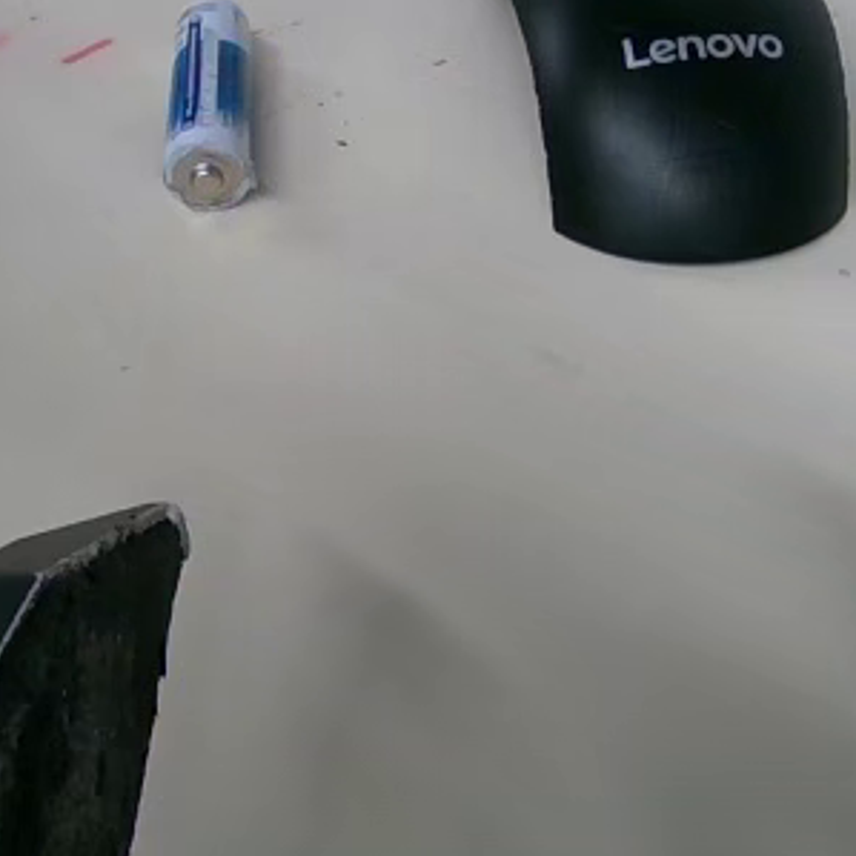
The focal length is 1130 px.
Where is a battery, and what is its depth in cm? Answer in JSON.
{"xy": [213, 98], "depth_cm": 18.2}
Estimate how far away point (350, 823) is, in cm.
12.0
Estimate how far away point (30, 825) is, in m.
0.068
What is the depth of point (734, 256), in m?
0.180
